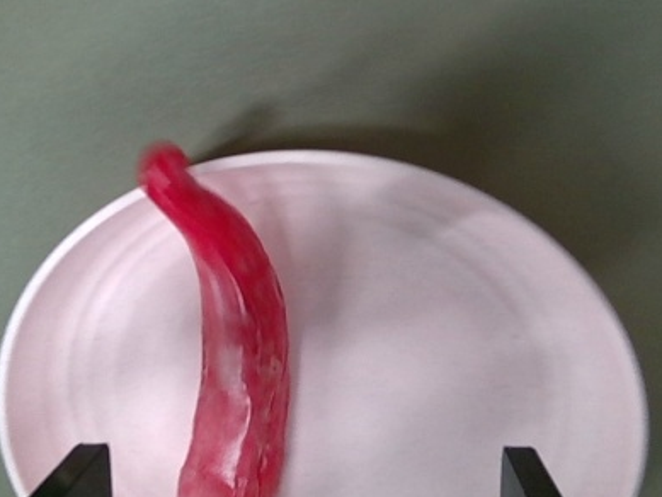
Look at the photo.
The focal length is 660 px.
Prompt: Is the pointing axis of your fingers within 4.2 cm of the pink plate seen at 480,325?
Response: no

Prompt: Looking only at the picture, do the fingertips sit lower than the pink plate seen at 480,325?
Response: yes

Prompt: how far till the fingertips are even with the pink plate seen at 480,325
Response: 0.04 m

